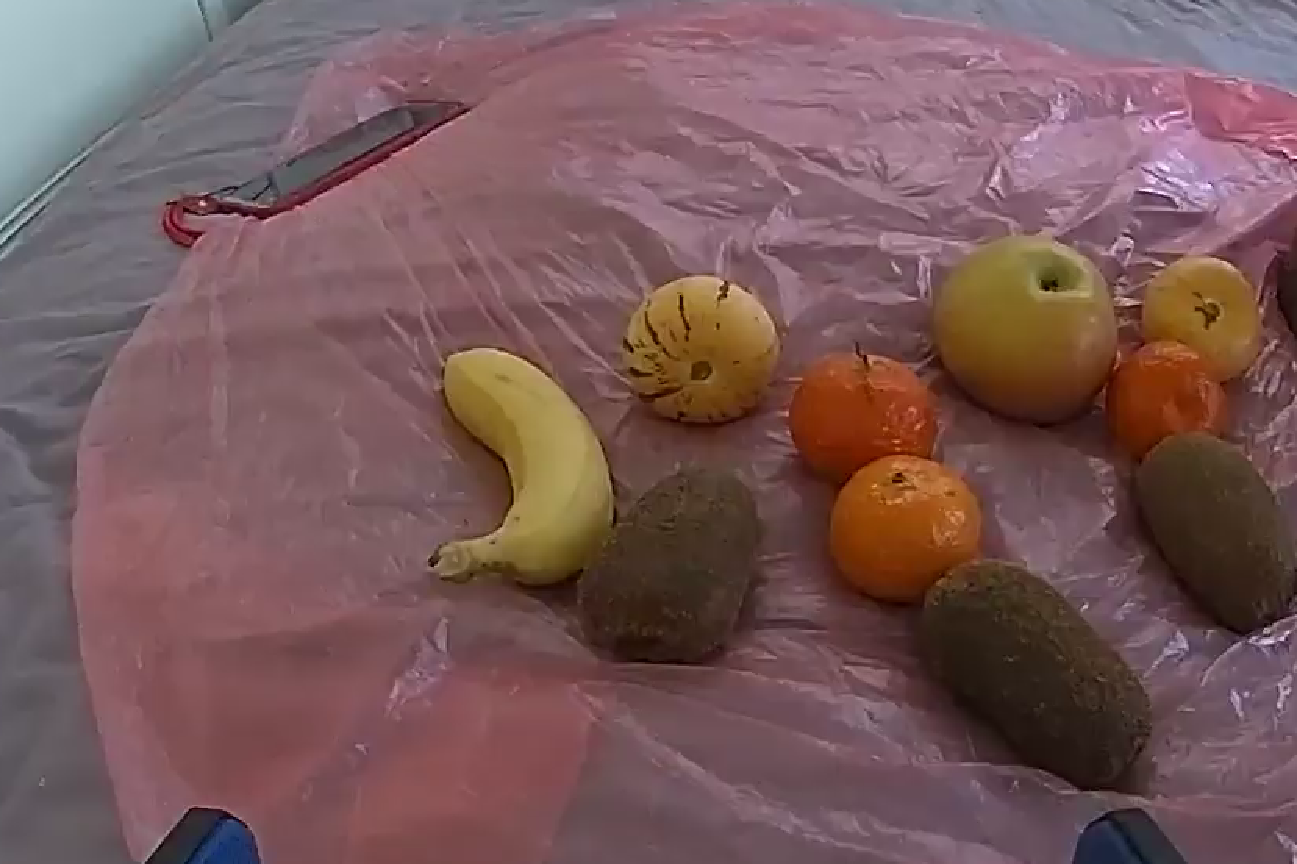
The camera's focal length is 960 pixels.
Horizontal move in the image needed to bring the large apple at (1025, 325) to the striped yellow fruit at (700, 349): left.
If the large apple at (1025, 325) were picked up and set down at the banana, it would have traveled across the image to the left.
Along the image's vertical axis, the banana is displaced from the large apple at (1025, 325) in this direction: down.
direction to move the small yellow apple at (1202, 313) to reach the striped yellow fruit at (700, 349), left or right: left
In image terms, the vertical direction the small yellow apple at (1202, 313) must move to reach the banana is down.
